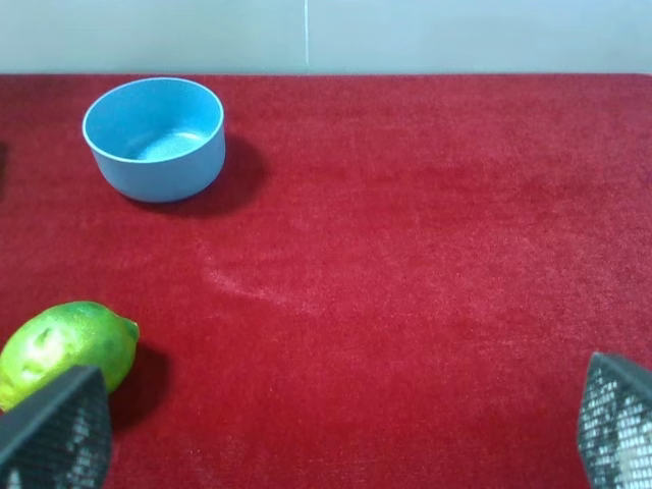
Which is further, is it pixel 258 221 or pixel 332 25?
pixel 332 25

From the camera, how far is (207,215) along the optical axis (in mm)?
521

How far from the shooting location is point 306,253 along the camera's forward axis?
1.626 feet

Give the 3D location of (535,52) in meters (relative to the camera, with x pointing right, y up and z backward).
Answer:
(0.226, 0.211, -0.682)

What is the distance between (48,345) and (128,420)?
0.072 meters

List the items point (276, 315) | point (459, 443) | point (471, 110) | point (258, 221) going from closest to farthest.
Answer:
point (459, 443)
point (276, 315)
point (258, 221)
point (471, 110)

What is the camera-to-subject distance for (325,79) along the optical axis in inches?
25.68

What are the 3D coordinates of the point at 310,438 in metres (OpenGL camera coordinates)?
(-0.011, -0.122, -0.395)

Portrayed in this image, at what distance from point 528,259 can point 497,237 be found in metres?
0.030

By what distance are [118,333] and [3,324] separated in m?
0.118

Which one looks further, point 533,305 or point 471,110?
point 471,110

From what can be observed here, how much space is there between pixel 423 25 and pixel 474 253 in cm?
28.1

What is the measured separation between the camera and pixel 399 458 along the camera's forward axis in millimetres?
387

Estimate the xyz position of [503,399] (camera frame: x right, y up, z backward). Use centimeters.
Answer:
(11.7, -10.2, -41.4)

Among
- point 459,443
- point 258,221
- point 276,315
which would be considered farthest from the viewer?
point 258,221

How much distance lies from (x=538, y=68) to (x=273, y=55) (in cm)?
29.4

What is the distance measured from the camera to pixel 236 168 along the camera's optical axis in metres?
0.559

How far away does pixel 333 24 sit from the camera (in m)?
0.646

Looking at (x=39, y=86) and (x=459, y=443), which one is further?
(x=39, y=86)

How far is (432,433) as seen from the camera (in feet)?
1.306

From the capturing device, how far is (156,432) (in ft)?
1.300

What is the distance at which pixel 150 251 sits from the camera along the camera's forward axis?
0.494m

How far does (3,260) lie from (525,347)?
399mm
